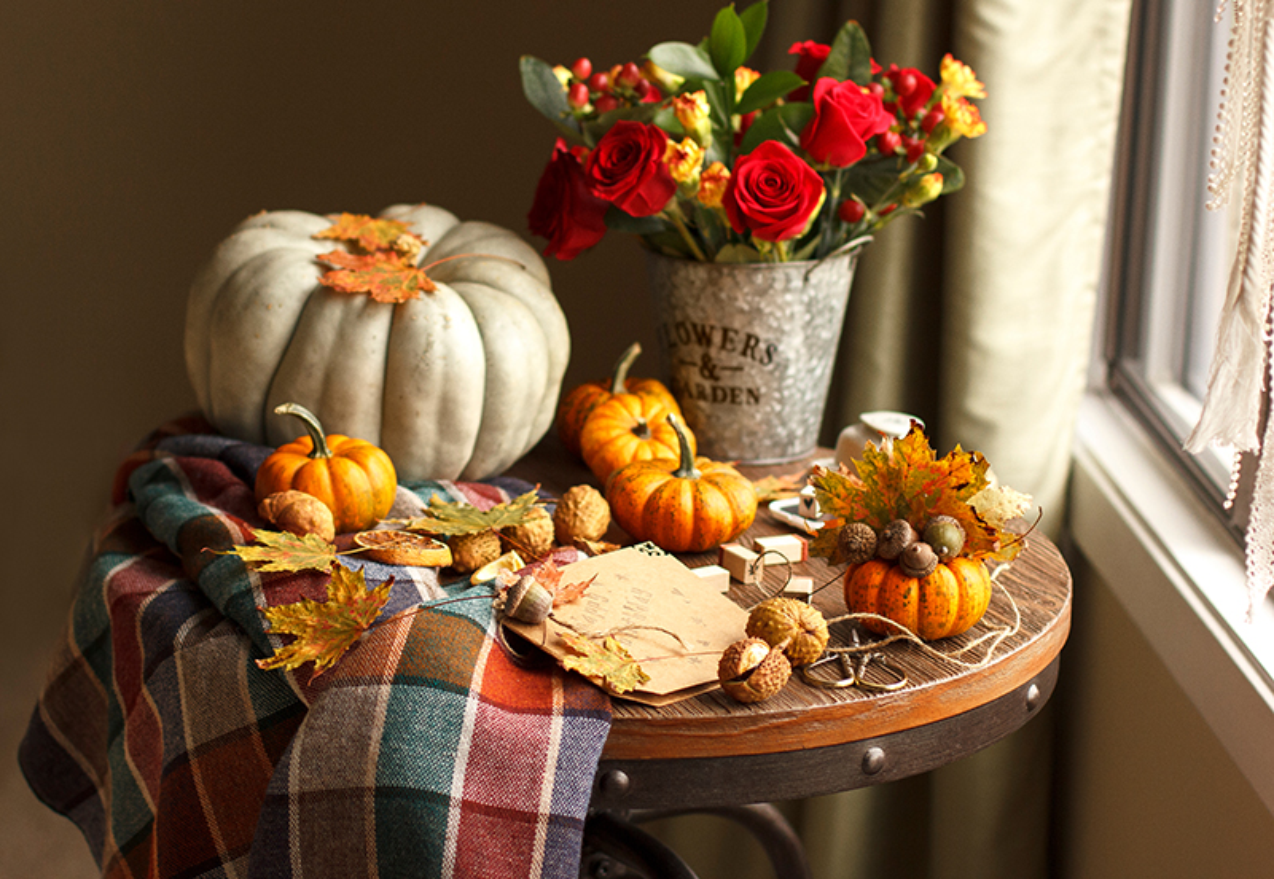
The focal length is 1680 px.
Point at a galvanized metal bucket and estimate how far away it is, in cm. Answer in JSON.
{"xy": [750, 349], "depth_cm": 106.3}
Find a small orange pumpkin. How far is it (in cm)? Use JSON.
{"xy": [682, 499], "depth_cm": 93.2}
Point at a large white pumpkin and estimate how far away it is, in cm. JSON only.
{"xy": [382, 352], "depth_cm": 100.0}
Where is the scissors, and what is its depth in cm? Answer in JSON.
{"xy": [854, 671], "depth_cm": 82.1}
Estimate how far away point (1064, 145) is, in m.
1.150
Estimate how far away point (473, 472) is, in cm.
106.0
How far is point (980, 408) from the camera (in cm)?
118.2
